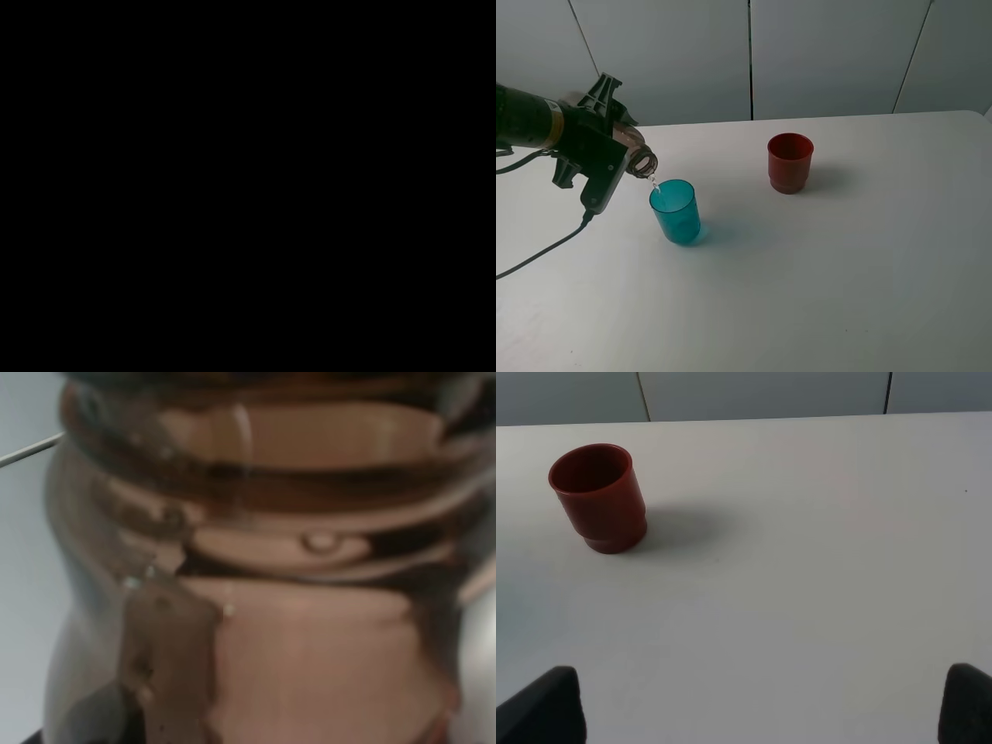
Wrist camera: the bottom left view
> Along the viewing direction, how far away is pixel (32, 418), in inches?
17.6in
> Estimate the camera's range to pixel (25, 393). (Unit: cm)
45.3cm
